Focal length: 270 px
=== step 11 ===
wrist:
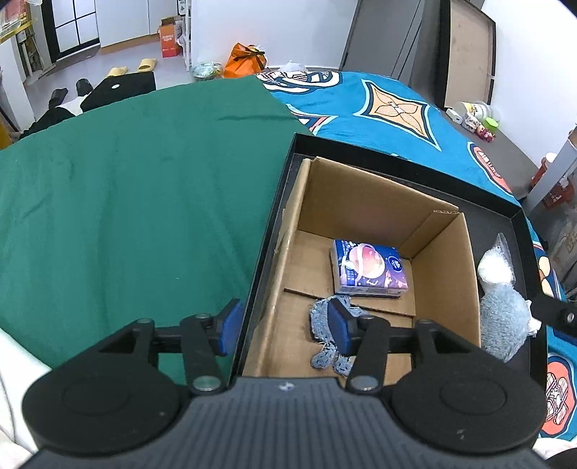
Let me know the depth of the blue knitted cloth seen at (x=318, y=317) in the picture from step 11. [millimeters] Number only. 203
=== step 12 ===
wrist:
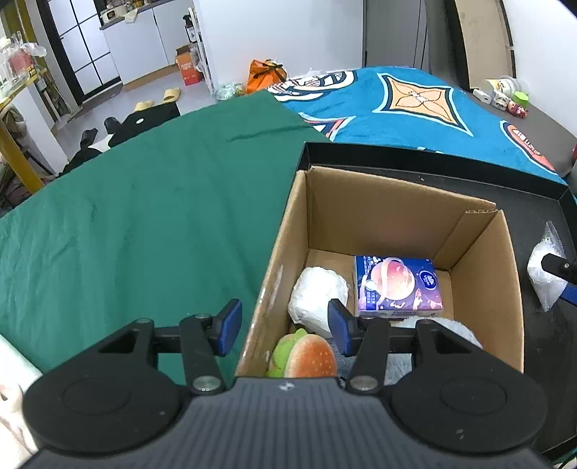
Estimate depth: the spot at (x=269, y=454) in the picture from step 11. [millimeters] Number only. 38
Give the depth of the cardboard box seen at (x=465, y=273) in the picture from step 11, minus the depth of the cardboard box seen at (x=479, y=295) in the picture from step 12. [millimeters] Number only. 22
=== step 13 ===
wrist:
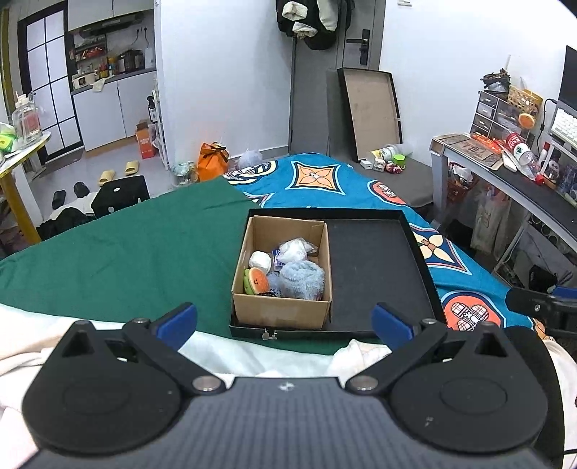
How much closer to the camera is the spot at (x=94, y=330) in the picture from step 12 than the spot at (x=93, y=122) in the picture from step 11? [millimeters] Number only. 125
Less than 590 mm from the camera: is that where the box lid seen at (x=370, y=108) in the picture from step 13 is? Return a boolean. False
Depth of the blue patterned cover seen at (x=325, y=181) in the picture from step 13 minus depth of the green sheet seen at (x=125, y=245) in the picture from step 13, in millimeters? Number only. 214
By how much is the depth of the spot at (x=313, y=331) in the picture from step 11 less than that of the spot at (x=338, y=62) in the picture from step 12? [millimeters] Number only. 1036
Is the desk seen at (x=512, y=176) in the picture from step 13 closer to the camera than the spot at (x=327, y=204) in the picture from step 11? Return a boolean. False
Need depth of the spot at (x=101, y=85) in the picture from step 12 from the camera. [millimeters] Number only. 1913
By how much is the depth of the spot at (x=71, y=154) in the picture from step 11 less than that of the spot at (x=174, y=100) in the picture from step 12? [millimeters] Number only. 1084
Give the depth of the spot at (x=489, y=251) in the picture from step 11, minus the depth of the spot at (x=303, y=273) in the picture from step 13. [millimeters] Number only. -158
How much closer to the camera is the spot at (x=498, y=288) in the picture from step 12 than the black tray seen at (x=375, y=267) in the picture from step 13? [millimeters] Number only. 403
